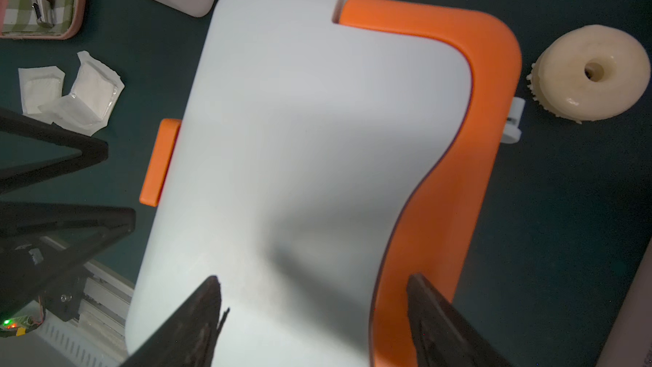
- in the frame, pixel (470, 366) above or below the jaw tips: below
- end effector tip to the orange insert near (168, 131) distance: 11.4 cm
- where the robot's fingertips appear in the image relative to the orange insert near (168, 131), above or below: below
